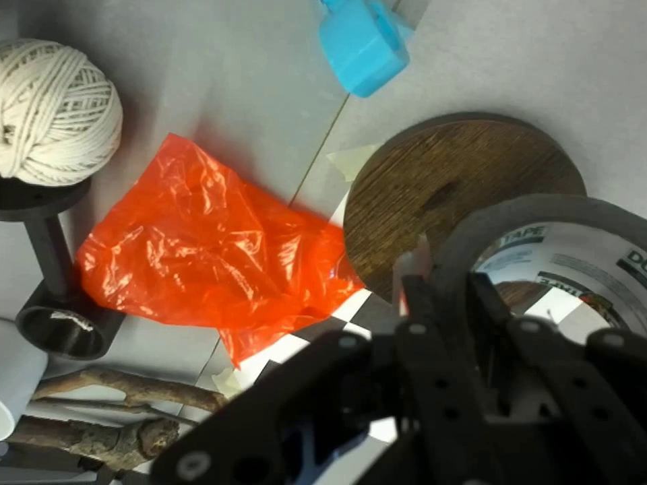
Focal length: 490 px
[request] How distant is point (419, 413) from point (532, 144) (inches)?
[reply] Estimated: 10.3 in.
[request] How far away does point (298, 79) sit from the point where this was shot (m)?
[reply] The camera is 0.303 m from point (298, 79).
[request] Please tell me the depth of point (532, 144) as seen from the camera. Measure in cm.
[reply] Estimated at 30.5 cm.
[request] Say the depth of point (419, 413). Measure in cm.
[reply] Close to 8.9 cm.
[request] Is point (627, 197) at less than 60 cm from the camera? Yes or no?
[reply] Yes.
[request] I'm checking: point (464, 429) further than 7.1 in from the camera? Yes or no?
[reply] No.
